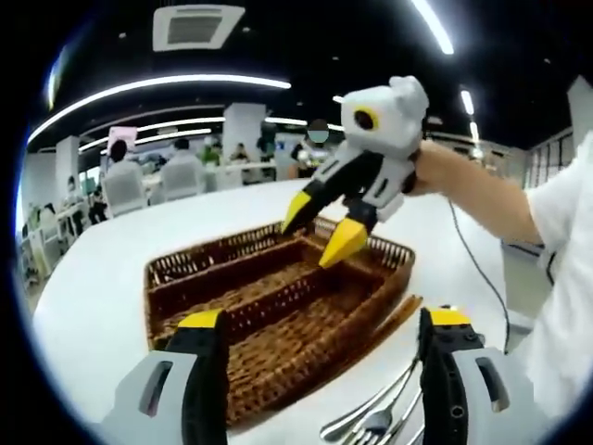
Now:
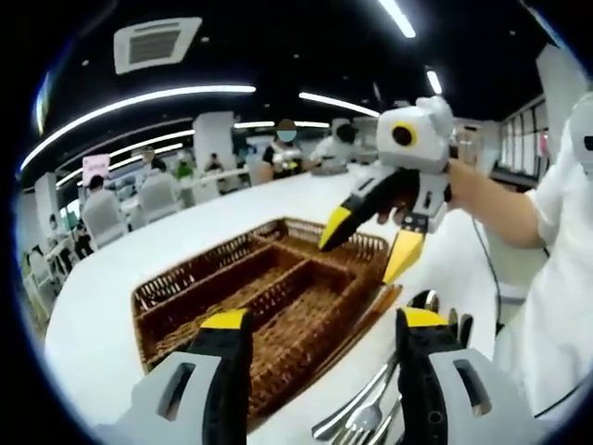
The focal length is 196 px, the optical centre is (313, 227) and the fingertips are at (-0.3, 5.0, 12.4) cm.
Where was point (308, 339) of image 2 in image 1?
[335, 337]
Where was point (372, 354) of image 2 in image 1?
[389, 360]
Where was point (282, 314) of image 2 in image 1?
[303, 310]
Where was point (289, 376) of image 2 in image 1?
[306, 372]
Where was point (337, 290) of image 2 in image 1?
[366, 292]
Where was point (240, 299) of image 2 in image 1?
[261, 289]
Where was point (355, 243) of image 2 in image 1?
[382, 249]
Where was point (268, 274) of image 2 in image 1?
[292, 268]
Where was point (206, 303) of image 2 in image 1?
[224, 287]
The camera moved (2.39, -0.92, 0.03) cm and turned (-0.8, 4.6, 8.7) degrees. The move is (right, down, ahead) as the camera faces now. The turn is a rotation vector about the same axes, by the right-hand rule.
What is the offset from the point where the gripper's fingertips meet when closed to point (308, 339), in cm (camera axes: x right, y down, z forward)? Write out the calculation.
Match in image 1: (335, 337)
Lens distortion: too large to triangulate
Depth ≈ 14.8 cm
Right of the camera ≈ -0.4 cm
Down from the camera ≈ 9.6 cm
Offset = (right, down, depth) − fingertips = (-0.4, 9.6, 14.8) − (-0.3, 5.0, 12.4) = (-0.1, 4.6, 2.4) cm
Is that point where the fingertips would close? no
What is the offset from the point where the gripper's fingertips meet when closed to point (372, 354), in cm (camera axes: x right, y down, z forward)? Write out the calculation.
Match in image 1: (389, 360)
Lens distortion: too large to triangulate
Depth ≈ 16.5 cm
Right of the camera ≈ 6.1 cm
Down from the camera ≈ 13.1 cm
Offset = (right, down, depth) − fingertips = (6.1, 13.1, 16.5) − (-0.3, 5.0, 12.4) = (6.4, 8.1, 4.1) cm
Is that point where the fingertips would close? no
